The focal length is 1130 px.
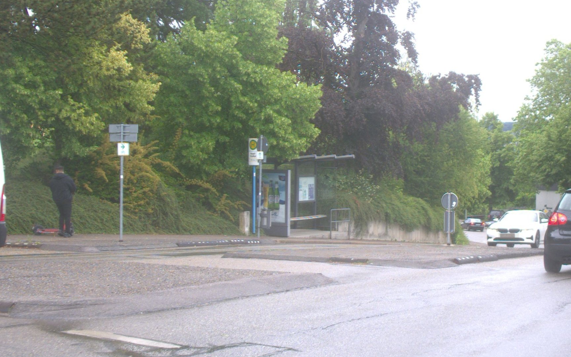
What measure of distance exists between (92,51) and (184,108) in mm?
6328

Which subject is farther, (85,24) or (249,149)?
(249,149)

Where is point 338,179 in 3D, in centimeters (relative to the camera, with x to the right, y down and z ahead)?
(214, 3, 4600)

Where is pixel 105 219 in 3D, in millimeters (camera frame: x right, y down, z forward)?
(-5023, 1145, 31616)

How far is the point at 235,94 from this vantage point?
1484 inches

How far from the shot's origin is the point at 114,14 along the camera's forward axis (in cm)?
3107

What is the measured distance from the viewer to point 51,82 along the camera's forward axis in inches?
1207

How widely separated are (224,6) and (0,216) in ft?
99.5

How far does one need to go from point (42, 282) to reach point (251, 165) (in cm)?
2430

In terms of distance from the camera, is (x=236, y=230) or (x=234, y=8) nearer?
(x=236, y=230)

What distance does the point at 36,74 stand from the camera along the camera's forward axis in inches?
1182

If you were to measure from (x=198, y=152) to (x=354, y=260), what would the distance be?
56.7 ft

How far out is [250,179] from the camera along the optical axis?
3962 centimetres

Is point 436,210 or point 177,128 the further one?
point 436,210

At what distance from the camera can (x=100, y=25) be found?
3042cm

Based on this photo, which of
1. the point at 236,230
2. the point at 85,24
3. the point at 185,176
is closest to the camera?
the point at 85,24

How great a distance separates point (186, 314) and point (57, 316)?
4.34ft

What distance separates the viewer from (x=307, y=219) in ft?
140

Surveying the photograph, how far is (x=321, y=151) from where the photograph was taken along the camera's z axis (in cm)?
4557

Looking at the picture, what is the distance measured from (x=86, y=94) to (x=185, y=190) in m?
5.51

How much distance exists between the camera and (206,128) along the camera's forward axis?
3841cm

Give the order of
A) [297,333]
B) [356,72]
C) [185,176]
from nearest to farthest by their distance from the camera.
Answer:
[297,333]
[185,176]
[356,72]

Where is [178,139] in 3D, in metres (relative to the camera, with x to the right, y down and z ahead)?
(-3.65, -1.30, 38.51)
